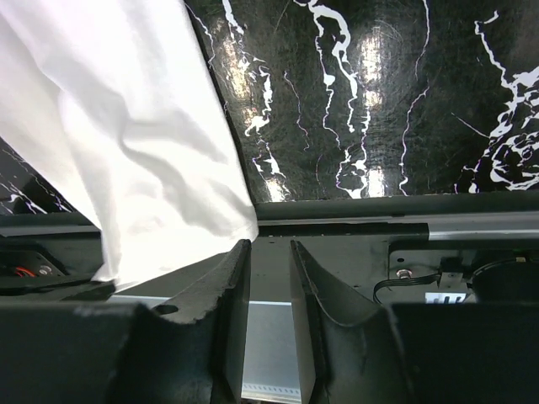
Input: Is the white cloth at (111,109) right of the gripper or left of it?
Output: The answer is left.
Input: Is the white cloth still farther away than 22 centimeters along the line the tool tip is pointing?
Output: No.
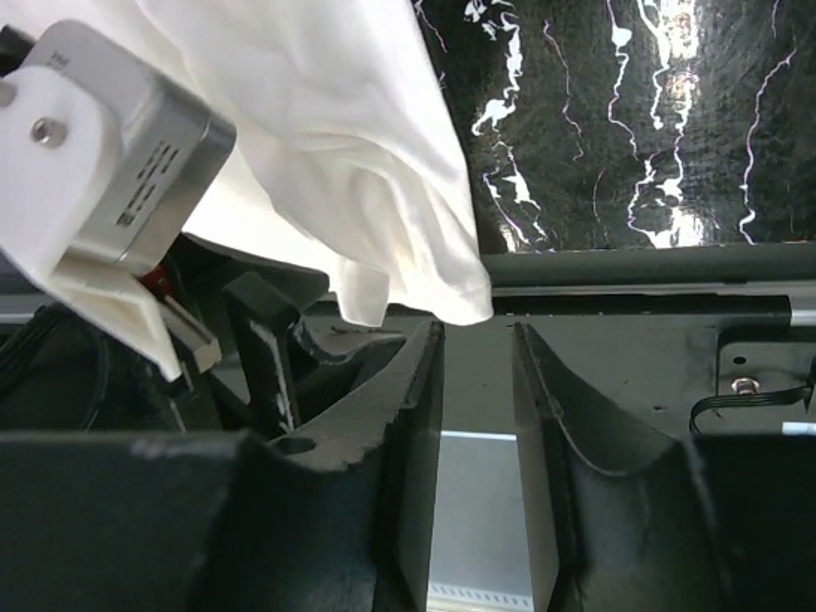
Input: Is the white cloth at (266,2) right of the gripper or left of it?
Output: The answer is left.
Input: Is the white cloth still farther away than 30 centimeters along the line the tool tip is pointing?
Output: No.
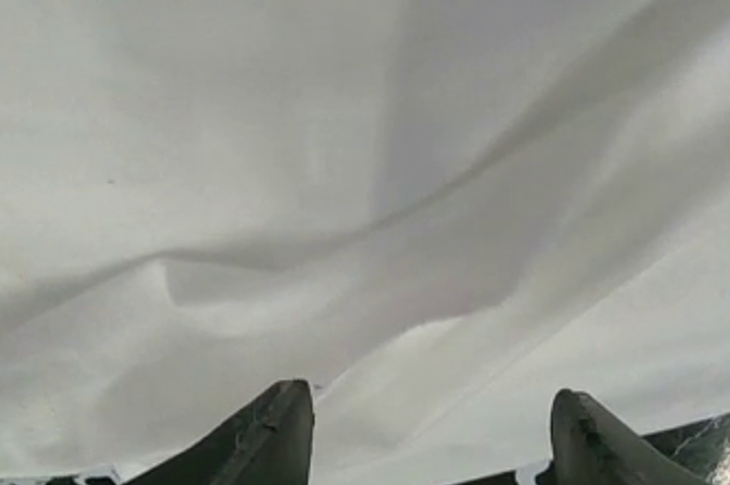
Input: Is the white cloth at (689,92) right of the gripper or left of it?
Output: The answer is right.
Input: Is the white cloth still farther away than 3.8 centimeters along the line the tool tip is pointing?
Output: Yes.
